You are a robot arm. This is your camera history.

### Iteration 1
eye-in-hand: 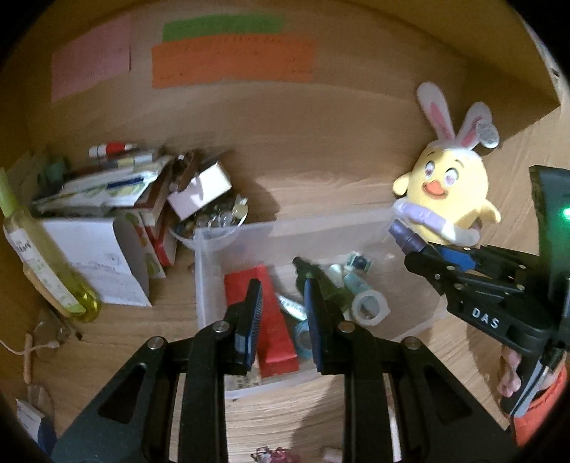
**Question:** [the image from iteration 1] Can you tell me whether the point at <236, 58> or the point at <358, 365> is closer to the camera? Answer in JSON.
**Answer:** {"value": "point at <358, 365>"}


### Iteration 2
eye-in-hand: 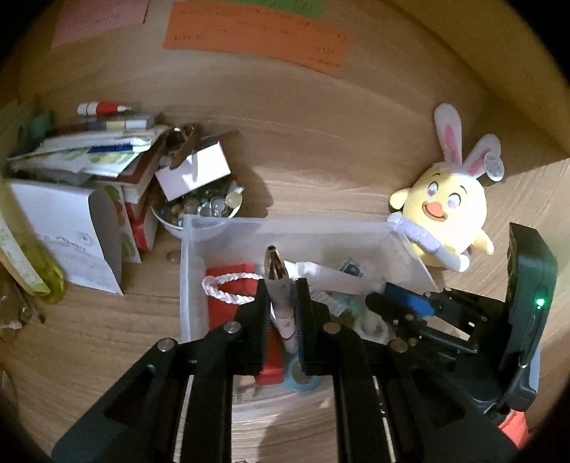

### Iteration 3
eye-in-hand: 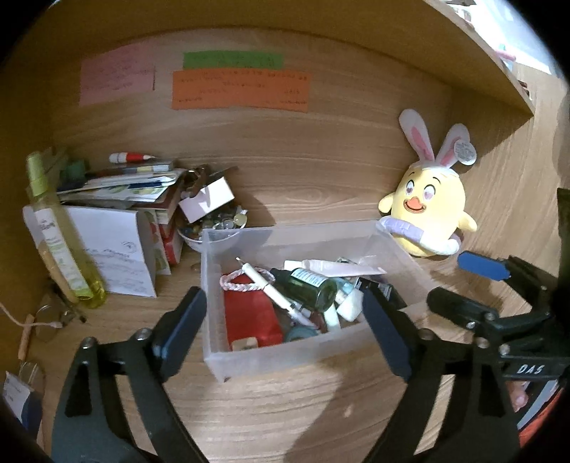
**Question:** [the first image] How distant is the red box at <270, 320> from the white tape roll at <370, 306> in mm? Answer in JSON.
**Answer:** {"value_mm": 105}

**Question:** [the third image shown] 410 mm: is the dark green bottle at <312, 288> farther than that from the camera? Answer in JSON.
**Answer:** {"value": false}

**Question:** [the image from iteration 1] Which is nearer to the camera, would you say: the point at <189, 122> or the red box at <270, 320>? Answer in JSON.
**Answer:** {"value": "red box at <270, 320>"}

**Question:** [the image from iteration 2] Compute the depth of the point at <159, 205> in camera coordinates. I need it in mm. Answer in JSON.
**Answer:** {"value_mm": 203}

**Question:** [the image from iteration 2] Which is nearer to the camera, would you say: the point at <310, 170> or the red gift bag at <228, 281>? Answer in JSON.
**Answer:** {"value": "red gift bag at <228, 281>"}

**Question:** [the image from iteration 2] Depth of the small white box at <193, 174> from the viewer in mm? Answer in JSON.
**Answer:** {"value_mm": 195}

